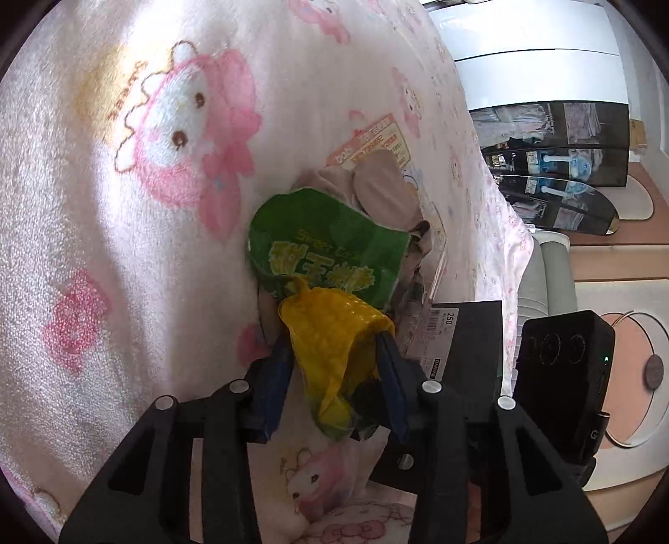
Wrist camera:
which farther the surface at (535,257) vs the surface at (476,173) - the surface at (535,257)
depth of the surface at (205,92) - 8.1 centimetres
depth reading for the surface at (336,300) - 11.1 centimetres
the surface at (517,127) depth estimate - 122.8 centimetres
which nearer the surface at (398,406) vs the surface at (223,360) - the surface at (398,406)
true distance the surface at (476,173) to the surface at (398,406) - 90.7 centimetres
